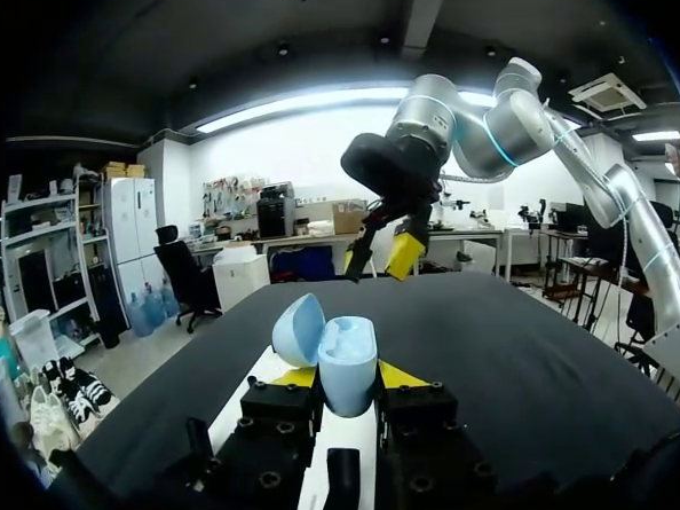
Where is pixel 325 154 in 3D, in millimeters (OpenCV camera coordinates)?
(-200, -1342, 3022)

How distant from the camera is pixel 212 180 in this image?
3274 mm

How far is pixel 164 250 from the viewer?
1833 mm

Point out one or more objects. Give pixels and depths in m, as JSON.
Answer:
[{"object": "case", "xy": [348, 367], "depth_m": 0.085}]

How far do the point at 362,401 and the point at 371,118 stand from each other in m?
3.396

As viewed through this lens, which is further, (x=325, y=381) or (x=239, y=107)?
(x=239, y=107)

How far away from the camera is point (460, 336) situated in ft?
1.050

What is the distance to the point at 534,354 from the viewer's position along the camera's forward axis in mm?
228

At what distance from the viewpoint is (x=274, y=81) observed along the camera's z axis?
8.173 feet

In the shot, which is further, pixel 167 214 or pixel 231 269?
pixel 167 214

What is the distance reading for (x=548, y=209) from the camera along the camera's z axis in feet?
8.270

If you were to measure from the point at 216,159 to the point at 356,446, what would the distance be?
399.6 cm

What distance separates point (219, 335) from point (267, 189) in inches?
105.03

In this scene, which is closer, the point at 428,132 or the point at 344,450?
the point at 344,450

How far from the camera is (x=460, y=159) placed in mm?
342

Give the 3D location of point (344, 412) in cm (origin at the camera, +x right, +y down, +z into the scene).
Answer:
(0.1, 7.0, 9.1)

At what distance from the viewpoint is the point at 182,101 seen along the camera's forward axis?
8.141 ft

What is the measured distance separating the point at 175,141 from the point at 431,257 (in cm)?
427.8
